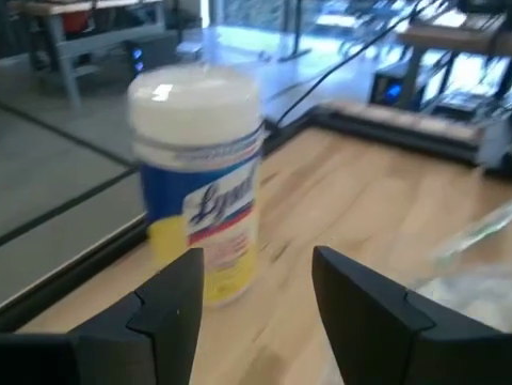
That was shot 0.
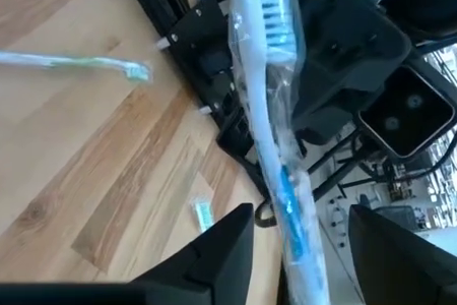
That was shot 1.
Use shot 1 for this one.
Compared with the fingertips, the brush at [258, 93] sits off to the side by 0.6 inches left.
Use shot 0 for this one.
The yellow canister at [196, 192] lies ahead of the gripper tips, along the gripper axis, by 6.1 inches.
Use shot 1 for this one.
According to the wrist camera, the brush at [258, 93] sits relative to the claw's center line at 1.6 inches up.
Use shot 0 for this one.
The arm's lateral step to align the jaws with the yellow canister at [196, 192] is 1.4 inches left.
